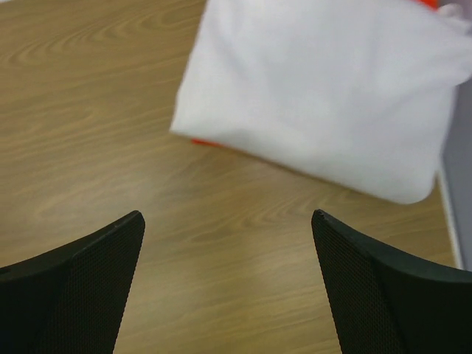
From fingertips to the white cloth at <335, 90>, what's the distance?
16.6 cm
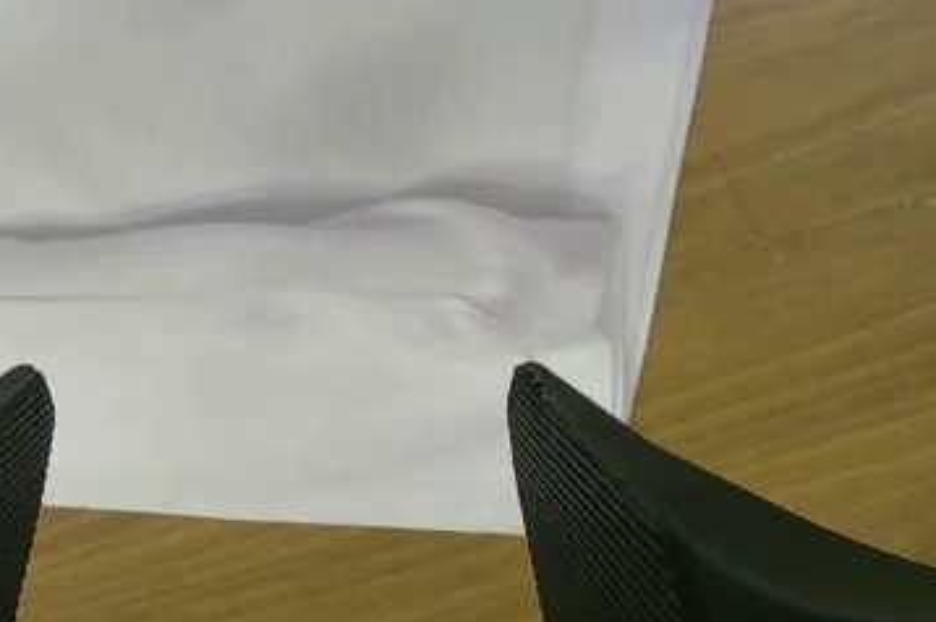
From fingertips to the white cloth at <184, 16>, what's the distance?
8.3 cm
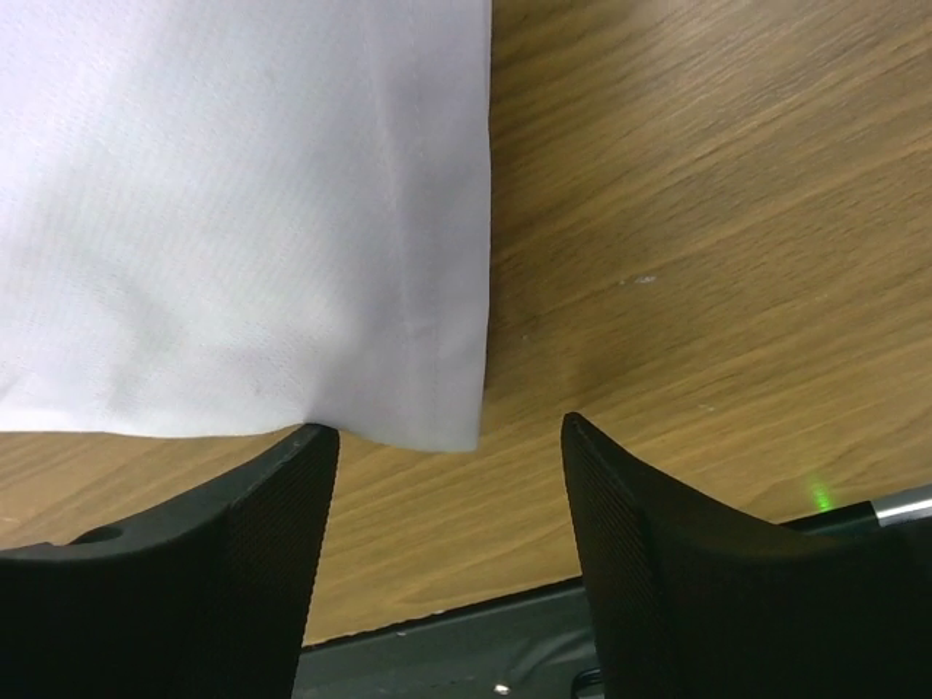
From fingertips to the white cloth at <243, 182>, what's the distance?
7.6 cm
